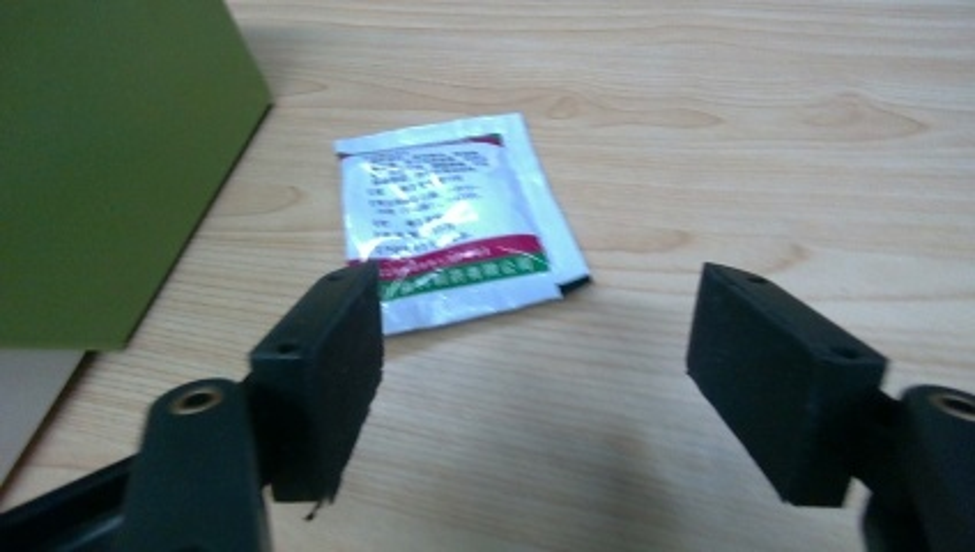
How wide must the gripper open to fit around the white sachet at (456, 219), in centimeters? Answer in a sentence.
Side to side, the width of the white sachet at (456, 219) is about 6.9 centimeters.
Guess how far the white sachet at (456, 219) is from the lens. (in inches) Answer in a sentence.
The estimated depth of the white sachet at (456, 219) from the camera is 6.2 inches.
